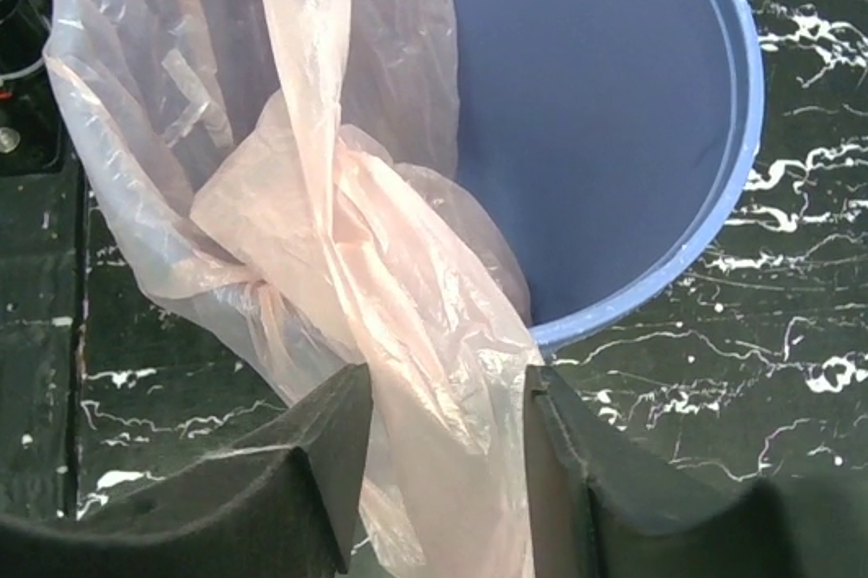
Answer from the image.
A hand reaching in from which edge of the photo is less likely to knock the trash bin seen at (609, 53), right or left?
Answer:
left
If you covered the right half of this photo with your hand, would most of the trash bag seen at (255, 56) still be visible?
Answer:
yes
